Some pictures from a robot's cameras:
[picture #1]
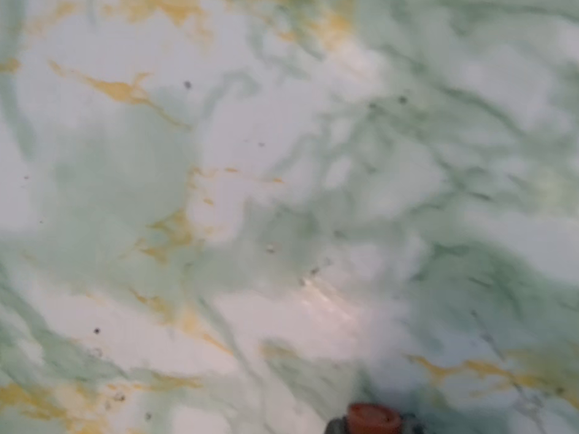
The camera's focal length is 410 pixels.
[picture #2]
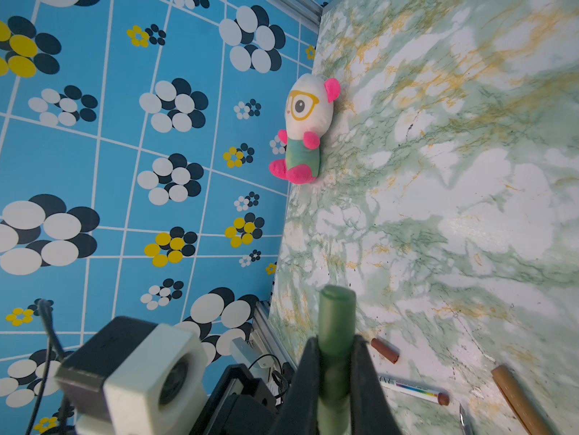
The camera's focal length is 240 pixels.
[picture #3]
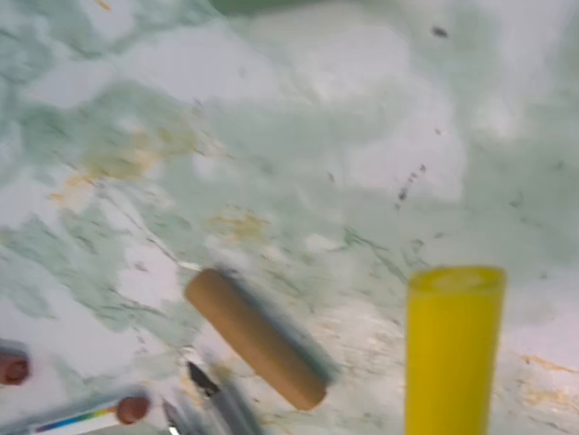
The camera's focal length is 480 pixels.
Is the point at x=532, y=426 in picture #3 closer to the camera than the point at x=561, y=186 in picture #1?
no
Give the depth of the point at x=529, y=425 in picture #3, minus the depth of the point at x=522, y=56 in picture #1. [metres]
0.060m
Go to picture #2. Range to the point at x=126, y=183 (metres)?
~0.537m
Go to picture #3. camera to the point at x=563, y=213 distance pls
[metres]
~0.115m
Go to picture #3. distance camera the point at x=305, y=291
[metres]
~0.164m
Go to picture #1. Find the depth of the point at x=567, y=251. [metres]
~0.073m
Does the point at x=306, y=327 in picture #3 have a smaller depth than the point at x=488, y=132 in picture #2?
yes
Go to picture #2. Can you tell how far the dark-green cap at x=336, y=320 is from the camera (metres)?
~0.079m
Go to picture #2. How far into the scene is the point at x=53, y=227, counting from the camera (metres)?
~0.512m
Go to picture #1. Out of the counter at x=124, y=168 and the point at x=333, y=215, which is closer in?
the point at x=333, y=215
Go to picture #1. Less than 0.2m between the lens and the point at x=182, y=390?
yes
